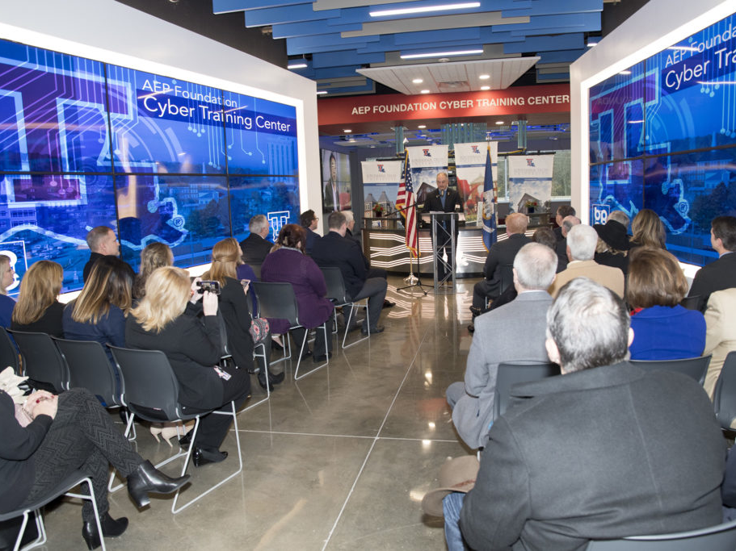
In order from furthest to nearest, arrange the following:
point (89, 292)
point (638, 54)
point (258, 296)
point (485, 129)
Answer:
point (485, 129)
point (638, 54)
point (258, 296)
point (89, 292)

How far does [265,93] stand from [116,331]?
18.2 feet

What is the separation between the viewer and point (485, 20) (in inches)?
292

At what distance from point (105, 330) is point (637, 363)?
284 centimetres

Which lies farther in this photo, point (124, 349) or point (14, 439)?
point (124, 349)

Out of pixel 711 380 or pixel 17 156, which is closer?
pixel 711 380

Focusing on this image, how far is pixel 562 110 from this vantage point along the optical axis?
11918 mm

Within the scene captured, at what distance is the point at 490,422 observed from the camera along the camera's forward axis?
104 inches

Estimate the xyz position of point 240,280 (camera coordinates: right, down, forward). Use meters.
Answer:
(-1.10, 0.04, 4.94)

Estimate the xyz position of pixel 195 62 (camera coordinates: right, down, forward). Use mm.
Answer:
(-1933, -2399, 6431)

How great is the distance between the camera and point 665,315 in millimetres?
2599

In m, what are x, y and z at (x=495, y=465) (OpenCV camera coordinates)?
(0.28, 0.42, 1.25)

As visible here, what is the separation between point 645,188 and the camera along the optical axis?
6.29m

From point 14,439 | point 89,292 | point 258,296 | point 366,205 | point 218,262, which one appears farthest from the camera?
point 366,205

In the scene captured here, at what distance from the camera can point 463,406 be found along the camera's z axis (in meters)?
2.80

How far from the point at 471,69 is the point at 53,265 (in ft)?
27.0

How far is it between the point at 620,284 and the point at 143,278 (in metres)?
3.21

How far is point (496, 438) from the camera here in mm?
1246

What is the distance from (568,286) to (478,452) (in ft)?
4.99

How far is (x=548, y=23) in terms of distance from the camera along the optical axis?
25.2 ft

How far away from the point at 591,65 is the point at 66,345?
742cm

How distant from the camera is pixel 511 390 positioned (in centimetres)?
130

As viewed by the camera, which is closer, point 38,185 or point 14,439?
point 14,439
